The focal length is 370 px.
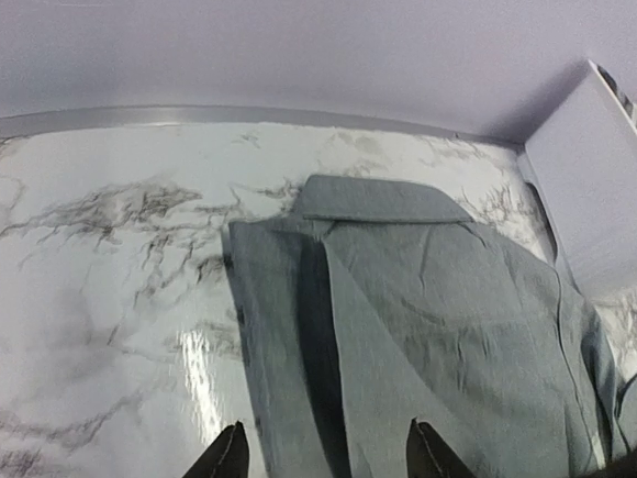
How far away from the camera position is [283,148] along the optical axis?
28.5 centimetres

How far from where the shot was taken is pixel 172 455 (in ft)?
0.53

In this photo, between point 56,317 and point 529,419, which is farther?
point 529,419

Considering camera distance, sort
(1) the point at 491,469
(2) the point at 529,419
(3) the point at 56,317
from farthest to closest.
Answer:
1. (2) the point at 529,419
2. (1) the point at 491,469
3. (3) the point at 56,317

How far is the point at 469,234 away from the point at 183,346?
24.4 cm

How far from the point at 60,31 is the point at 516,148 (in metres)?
0.56

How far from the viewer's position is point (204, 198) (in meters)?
0.24

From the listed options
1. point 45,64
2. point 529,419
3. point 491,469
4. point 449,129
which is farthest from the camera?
point 449,129

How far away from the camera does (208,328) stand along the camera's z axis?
0.660ft

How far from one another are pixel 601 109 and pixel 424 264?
0.28 m

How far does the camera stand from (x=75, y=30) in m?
0.18

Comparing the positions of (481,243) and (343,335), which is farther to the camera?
(481,243)

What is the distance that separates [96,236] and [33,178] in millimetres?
66

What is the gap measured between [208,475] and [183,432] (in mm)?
126

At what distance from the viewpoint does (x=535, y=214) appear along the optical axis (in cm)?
40.8

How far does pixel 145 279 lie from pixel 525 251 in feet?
1.17

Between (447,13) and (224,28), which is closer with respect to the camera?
(224,28)

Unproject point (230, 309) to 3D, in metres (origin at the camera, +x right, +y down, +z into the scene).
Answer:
(-0.052, 0.041, 0.211)

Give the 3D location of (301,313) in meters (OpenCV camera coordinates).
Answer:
(-0.010, 0.043, 0.212)

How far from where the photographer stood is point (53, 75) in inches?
7.86

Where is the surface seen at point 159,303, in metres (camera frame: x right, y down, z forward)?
(-0.090, 0.036, 0.196)

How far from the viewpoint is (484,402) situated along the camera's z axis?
0.25 meters

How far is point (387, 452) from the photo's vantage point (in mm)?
180
